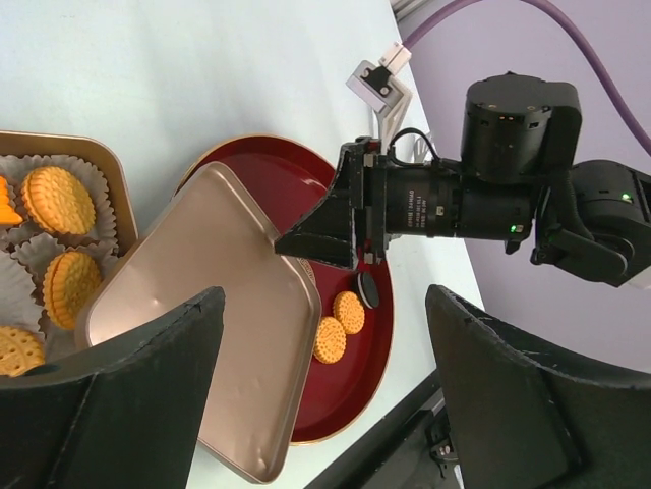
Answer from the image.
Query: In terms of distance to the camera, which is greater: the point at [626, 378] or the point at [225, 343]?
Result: point at [225, 343]
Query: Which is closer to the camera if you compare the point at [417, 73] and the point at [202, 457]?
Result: point at [202, 457]
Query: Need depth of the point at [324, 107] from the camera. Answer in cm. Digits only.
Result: 54
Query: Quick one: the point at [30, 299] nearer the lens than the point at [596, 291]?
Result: Yes
